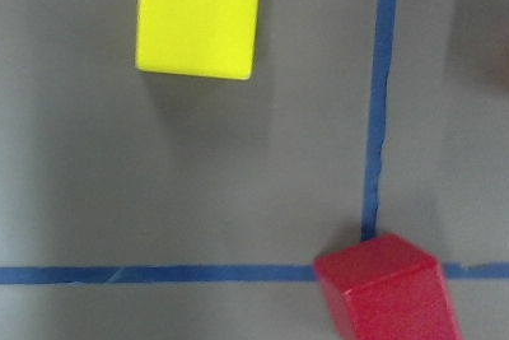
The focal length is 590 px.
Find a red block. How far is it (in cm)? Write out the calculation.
Position in the image: (384, 289)
Opposite edges: (334, 322), (445, 282)
Size in pixels = sqrt((445 - 334)**2 + (322 - 282)**2) = 118 px
Physical size ~ 5.9 cm
Depth = focal length * physical size / size in pixels = 590 * 5.9 / 118 = 29.5 cm
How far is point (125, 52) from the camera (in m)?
0.296
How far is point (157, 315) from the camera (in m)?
0.323
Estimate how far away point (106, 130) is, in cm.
30.3
